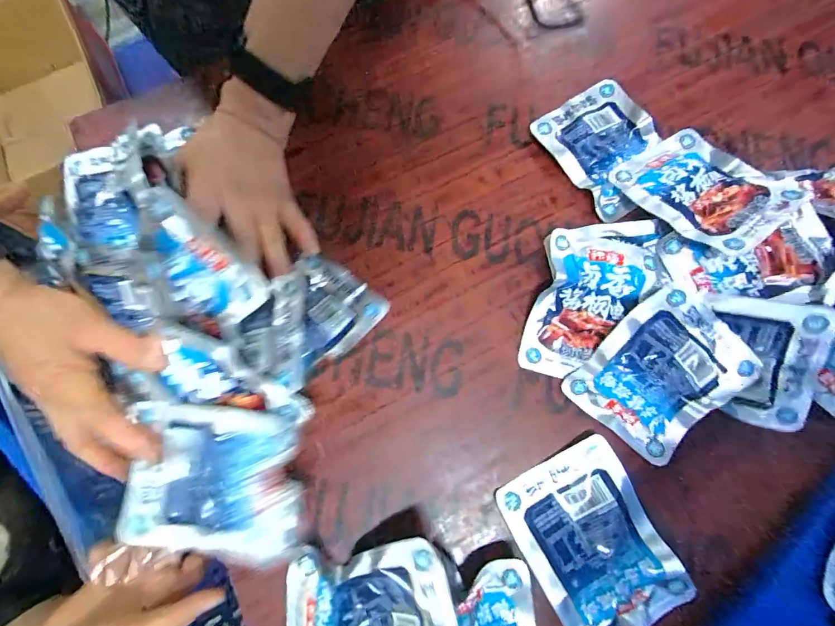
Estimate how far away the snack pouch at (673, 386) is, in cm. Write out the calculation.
Edge pixels: (717, 317), (609, 429)
Physical size ≈ 12.4 cm
Size in pixels = √((717 − 609)² + (429 − 317)²) = 156 px
Focal length ≈ 400 px
Distance = focal length × physical size ÷ size in pixels = 400 × 12.4 ÷ 156 = 31.8 cm
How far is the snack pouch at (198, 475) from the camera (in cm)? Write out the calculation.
Edge pixels: (117, 519), (304, 518)
Physical size ≈ 13.0 cm
Size in pixels = √((304 − 117)² + (519 − 518)²) = 187 px
Distance = focal length × physical size ÷ size in pixels = 400 × 13.0 ÷ 187 = 27.8 cm
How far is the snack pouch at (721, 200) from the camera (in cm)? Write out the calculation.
Edge pixels: (609, 177), (809, 197)
Physical size ≈ 17.8 cm
Size in pixels = √((809 − 609)² + (197 − 177)²) = 201 px
Distance = focal length × physical size ÷ size in pixels = 400 × 17.8 ÷ 201 = 35.4 cm
